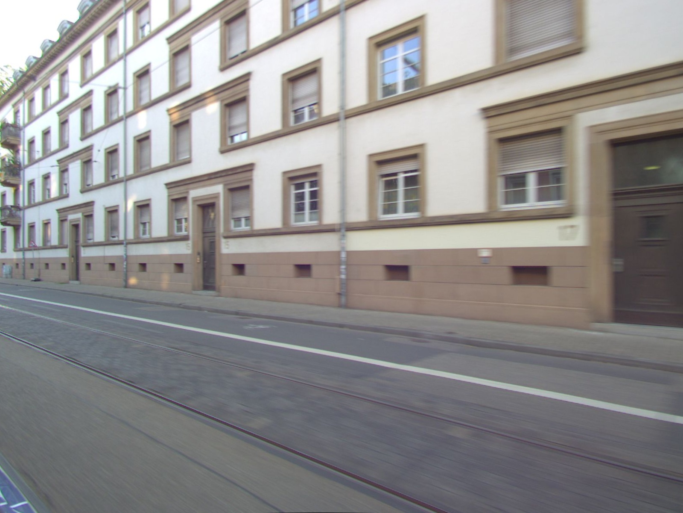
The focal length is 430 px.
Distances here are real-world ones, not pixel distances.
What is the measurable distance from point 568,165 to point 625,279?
242 centimetres

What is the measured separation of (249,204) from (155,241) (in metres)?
6.68

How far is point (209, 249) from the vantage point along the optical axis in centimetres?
1736

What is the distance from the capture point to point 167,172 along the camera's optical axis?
61.7 ft

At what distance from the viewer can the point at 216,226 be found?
715 inches

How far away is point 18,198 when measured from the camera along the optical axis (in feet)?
110

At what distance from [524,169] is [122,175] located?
1980cm

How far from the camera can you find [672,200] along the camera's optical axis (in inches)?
319

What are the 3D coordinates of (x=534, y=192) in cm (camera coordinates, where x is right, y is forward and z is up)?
(420, 952, 136)

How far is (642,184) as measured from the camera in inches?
332

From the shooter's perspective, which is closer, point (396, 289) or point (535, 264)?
point (535, 264)

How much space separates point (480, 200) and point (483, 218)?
0.43 metres

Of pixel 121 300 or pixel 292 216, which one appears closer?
pixel 292 216

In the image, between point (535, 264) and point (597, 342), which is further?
point (535, 264)

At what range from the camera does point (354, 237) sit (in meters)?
12.3

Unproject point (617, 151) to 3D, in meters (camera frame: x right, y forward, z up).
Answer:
(5.43, 8.67, 2.01)

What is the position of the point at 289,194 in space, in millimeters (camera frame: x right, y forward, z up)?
(-1735, 14122, 2015)

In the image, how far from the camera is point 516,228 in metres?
9.52

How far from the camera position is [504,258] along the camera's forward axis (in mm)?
9660

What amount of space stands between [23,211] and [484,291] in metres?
36.7

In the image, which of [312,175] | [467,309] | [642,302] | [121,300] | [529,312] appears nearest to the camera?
[642,302]

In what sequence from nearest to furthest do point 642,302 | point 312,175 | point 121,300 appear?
1. point 642,302
2. point 312,175
3. point 121,300

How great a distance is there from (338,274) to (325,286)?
613mm
